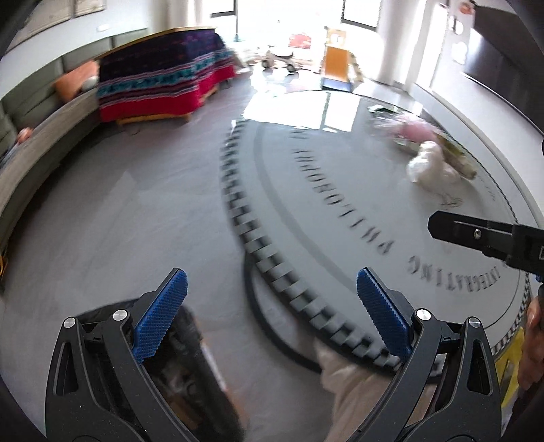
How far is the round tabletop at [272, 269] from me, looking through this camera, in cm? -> 19.2 cm
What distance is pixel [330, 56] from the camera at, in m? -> 2.007 m
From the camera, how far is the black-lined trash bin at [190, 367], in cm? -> 26.4 cm
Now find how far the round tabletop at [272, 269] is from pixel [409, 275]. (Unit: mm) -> 151 mm
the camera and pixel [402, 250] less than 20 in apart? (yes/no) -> yes
